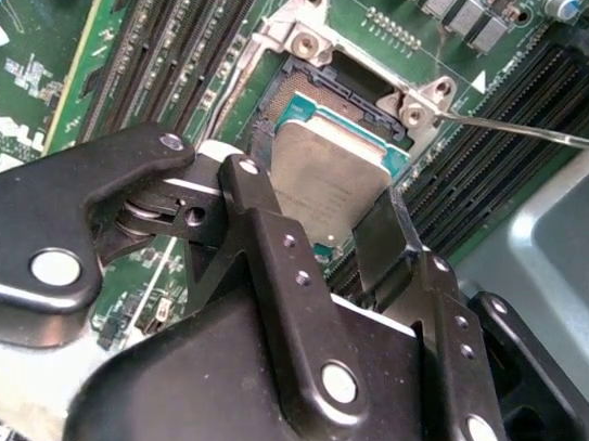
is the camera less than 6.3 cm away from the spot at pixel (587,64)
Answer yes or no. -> No.
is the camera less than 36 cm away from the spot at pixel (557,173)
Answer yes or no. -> Yes.
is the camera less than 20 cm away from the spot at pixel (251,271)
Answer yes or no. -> Yes.
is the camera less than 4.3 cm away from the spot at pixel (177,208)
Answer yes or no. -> No.
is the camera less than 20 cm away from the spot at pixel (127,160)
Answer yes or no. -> Yes.
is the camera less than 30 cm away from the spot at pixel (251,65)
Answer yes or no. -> Yes.
